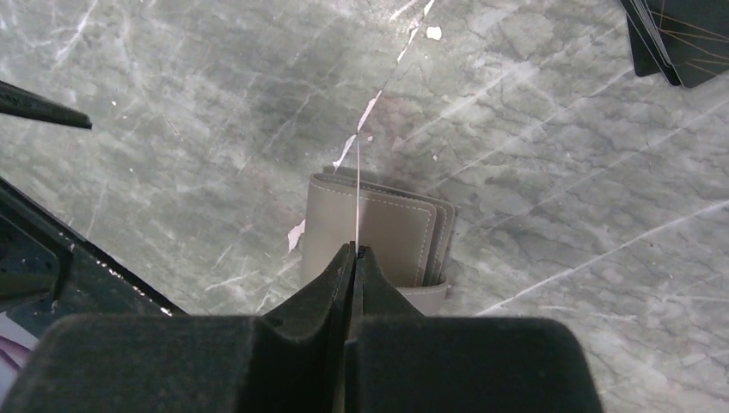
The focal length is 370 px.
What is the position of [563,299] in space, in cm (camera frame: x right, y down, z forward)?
(10.4, 5.2, 20.1)

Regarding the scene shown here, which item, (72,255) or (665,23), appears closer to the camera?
(665,23)

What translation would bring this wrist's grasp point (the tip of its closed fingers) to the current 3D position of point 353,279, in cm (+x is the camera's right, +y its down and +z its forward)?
(0.1, 0.2, -4.4)

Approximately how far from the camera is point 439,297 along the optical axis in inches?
8.22

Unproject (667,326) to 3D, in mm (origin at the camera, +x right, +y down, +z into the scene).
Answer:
(153, 63, 191)

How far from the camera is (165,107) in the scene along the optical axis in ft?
0.76

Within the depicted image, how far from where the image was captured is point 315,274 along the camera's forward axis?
21.9 cm

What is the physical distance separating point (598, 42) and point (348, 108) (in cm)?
12.0

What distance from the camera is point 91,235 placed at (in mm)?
287

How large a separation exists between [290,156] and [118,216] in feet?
0.51

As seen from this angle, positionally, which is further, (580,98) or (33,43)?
(33,43)

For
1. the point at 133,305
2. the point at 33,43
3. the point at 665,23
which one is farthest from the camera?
the point at 133,305

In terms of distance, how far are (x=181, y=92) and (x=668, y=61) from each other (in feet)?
0.82

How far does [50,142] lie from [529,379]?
0.35m

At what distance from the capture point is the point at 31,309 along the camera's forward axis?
0.33 meters

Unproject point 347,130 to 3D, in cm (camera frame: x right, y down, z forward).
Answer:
(-1.3, -4.1, 20.5)

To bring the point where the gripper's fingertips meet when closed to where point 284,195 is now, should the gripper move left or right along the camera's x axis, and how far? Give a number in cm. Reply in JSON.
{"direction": "left", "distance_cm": 4.8}

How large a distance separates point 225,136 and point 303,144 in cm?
5.2

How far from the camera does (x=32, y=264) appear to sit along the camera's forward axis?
0.31m

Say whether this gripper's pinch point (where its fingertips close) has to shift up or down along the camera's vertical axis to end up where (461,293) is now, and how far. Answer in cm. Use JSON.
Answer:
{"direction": "down", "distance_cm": 3.3}

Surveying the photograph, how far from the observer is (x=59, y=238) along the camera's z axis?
0.30 meters

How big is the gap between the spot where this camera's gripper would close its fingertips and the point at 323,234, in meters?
0.06

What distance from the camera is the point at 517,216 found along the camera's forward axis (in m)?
0.20

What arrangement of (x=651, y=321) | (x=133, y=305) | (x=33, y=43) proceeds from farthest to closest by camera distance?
(x=133, y=305)
(x=33, y=43)
(x=651, y=321)

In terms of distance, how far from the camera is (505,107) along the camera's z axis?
0.591 feet

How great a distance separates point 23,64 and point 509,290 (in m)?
0.35

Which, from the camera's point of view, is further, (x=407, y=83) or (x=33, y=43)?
(x=33, y=43)
